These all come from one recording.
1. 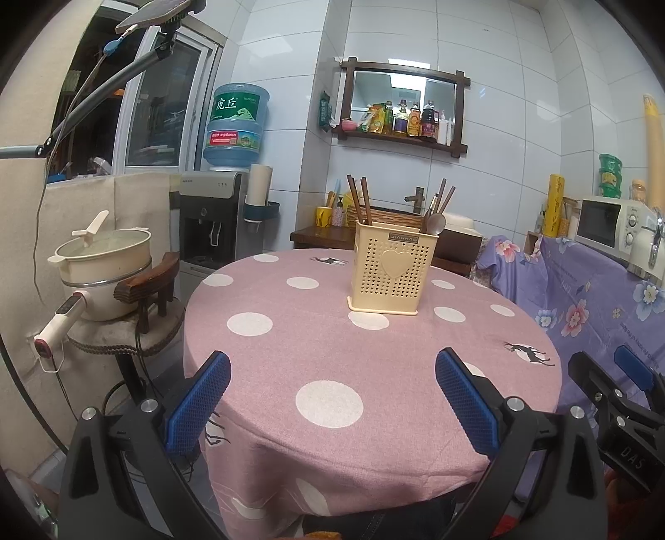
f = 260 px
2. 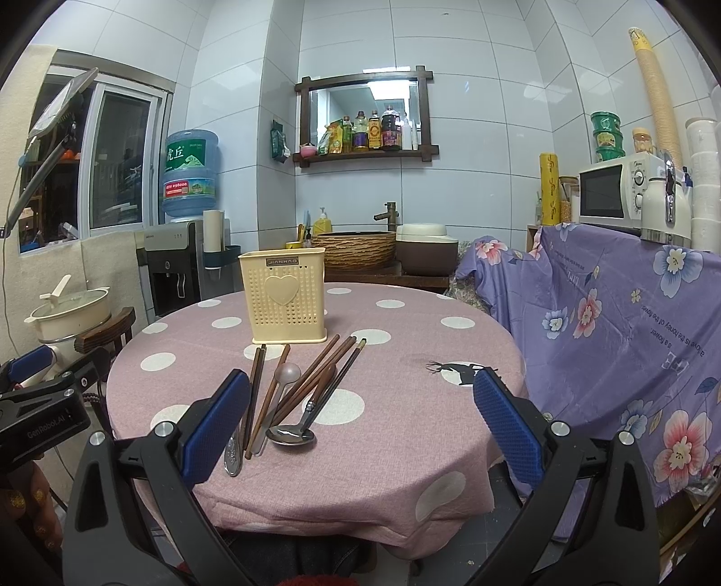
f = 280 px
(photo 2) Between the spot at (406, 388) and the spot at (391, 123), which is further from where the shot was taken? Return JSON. {"estimate": "spot at (391, 123)"}
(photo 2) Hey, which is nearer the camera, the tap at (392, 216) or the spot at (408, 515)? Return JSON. {"estimate": "spot at (408, 515)"}
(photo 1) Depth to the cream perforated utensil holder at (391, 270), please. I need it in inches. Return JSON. {"estimate_in": 16.9}
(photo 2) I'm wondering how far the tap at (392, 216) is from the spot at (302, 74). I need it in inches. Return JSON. {"estimate_in": 42.4}
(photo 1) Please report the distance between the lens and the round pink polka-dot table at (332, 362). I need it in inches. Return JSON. {"estimate_in": 12.2}
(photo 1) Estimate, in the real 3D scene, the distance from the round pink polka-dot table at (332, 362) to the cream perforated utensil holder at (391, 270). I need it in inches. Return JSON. {"estimate_in": 7.8}
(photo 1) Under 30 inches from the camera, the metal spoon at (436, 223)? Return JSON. {"estimate": true}
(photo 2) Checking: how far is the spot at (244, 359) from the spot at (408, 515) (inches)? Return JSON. {"estimate_in": 12.8}
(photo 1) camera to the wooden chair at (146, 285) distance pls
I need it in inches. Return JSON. {"estimate_in": 16.3}
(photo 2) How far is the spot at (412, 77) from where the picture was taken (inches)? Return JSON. {"estimate_in": 45.0}
